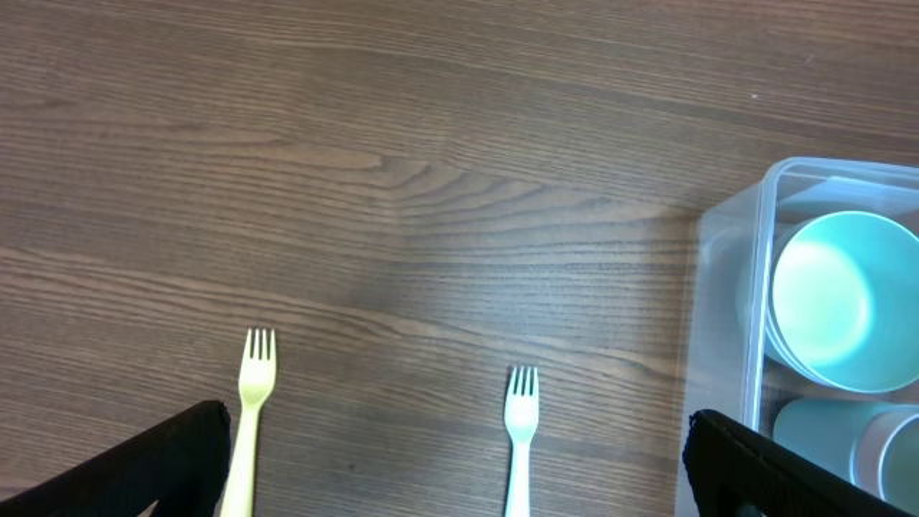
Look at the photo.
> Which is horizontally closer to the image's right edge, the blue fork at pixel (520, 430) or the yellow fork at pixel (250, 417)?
the blue fork
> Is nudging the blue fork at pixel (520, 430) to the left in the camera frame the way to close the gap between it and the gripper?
yes
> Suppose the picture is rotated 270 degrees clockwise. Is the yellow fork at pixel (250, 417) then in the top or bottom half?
bottom
